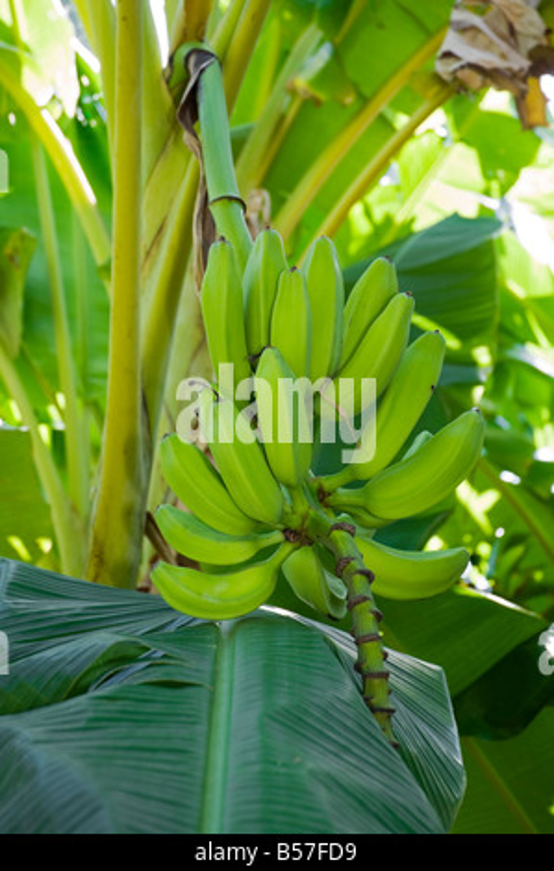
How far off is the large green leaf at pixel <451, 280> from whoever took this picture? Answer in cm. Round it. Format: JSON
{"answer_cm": 224}

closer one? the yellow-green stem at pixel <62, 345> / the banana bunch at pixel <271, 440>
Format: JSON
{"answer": "banana bunch"}

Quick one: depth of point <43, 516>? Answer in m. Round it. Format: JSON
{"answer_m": 2.08}

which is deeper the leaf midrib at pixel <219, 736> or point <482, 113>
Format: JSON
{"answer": "point <482, 113>"}

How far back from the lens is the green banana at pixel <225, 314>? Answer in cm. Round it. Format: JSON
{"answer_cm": 146}

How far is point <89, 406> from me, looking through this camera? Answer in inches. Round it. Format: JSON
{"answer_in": 96}

